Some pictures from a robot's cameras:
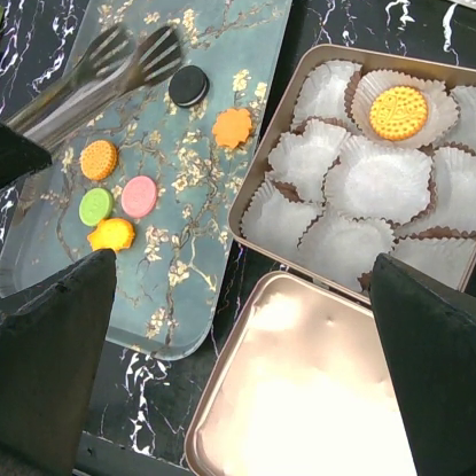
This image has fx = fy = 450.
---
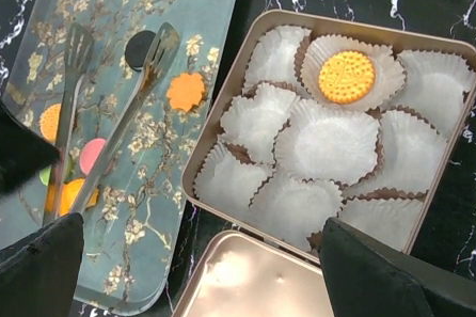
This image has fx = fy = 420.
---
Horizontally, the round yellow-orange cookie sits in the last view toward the right.
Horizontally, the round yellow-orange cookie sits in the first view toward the right.
